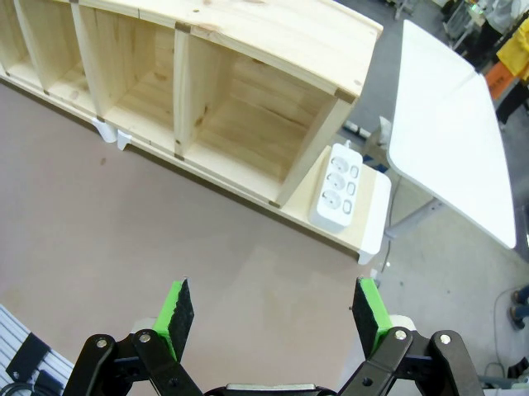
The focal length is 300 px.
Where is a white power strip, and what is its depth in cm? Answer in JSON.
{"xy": [331, 212], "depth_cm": 51.4}
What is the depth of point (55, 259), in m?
0.44
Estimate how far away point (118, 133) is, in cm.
52.3
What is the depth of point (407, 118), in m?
0.86
